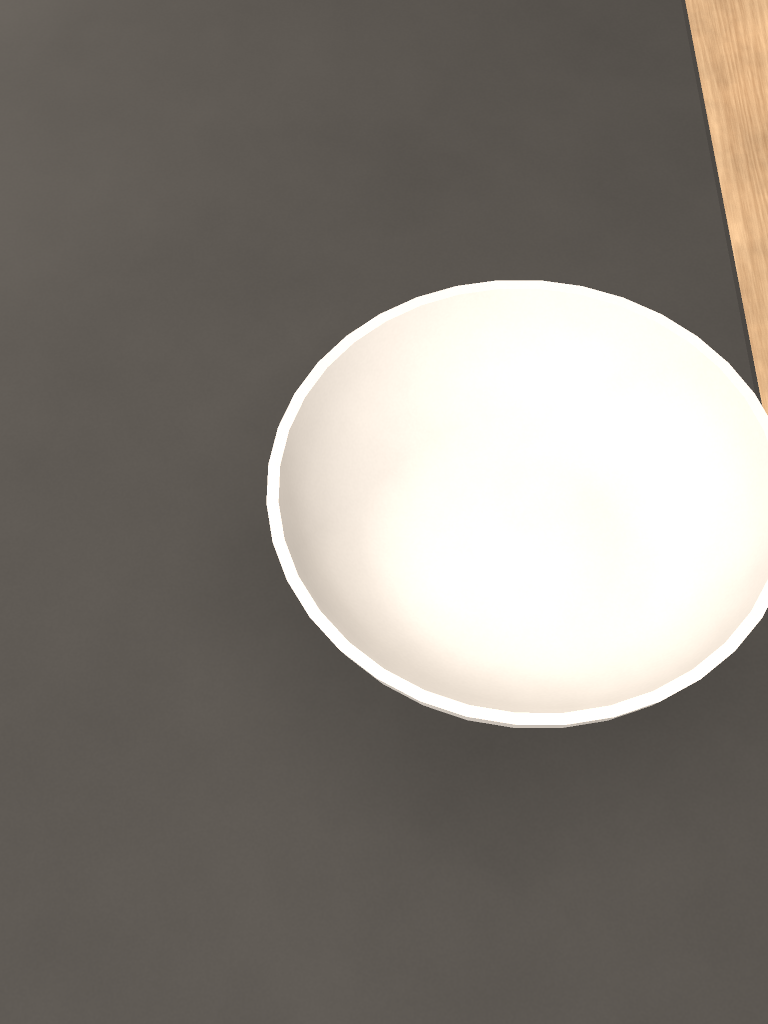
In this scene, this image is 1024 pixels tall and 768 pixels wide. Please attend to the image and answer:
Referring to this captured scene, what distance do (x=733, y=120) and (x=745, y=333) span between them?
1.13 m

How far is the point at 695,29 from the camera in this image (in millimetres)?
1598

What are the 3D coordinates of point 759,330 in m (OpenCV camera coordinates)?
(0.323, -0.156, 1.404)

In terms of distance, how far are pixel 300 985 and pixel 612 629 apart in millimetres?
118

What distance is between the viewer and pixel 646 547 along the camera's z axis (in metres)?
0.43

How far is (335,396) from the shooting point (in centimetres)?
42.8

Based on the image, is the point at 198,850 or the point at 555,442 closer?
the point at 198,850

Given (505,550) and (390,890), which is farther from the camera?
(505,550)

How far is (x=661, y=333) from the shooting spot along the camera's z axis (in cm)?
43.0

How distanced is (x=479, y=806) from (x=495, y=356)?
12.4cm

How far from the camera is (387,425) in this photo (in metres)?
0.44

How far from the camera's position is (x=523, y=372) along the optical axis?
0.45 m

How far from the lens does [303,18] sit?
0.54m

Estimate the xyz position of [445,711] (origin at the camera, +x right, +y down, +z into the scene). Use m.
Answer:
(0.014, 0.046, 0.376)

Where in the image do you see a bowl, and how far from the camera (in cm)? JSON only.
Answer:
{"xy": [525, 503], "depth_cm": 43.6}

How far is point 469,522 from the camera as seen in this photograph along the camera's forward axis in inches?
17.03

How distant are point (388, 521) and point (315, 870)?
0.10 meters

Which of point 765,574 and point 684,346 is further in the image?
point 684,346
